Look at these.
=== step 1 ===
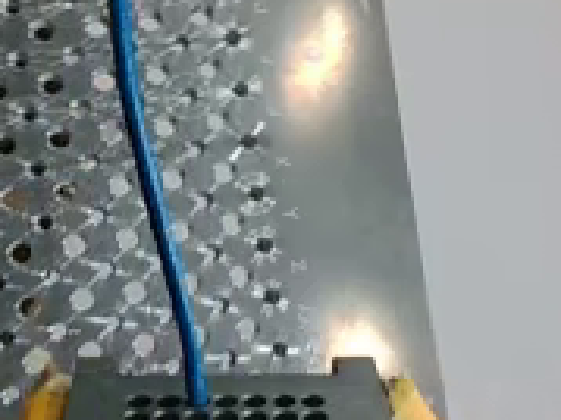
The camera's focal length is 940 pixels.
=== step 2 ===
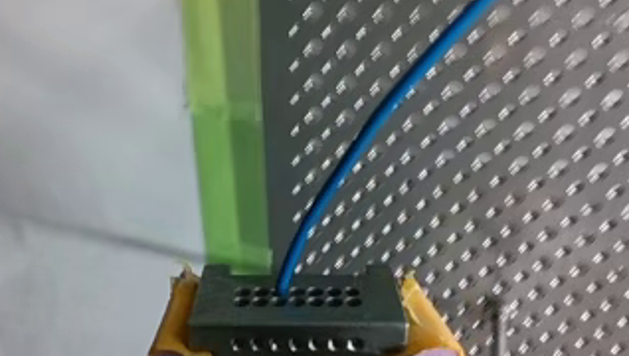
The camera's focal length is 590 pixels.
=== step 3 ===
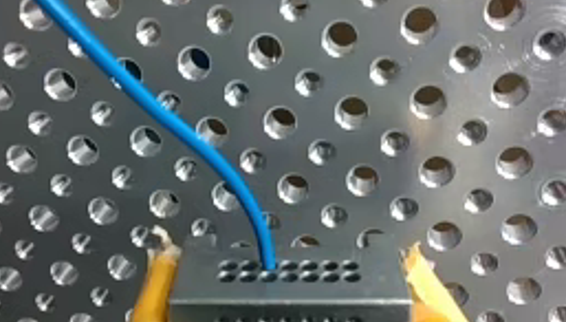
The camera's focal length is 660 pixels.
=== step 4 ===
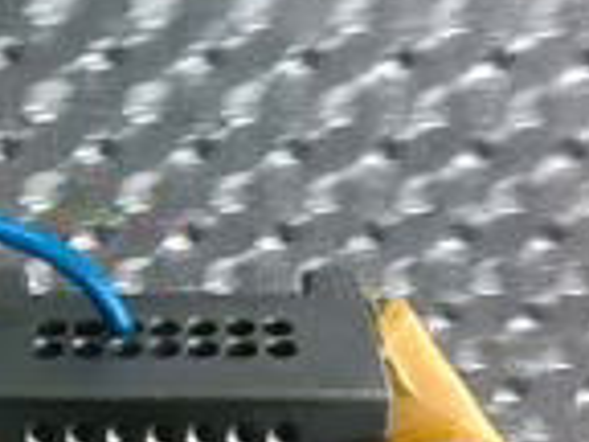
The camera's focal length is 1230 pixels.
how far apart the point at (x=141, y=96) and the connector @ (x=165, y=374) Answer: 136 millimetres.
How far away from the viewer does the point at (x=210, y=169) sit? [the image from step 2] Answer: 399 millimetres.
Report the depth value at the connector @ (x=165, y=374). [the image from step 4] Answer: 114 millimetres.
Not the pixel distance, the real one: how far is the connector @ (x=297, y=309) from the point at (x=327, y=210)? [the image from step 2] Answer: 268 millimetres.
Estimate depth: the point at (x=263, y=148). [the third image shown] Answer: 187 millimetres.
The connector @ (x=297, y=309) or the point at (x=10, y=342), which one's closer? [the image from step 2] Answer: The connector @ (x=297, y=309).
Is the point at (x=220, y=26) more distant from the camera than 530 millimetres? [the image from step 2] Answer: No.
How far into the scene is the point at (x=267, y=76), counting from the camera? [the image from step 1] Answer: 367 millimetres.
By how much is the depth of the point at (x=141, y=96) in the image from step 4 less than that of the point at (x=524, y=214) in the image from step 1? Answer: 154 millimetres.
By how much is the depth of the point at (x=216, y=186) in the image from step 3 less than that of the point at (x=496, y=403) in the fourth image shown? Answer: 105 millimetres.
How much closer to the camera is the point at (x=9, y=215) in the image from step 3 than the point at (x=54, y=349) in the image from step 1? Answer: 127 millimetres.
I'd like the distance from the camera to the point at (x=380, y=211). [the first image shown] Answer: 370 millimetres.
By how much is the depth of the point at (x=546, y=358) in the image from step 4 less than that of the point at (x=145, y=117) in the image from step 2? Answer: 105 millimetres.
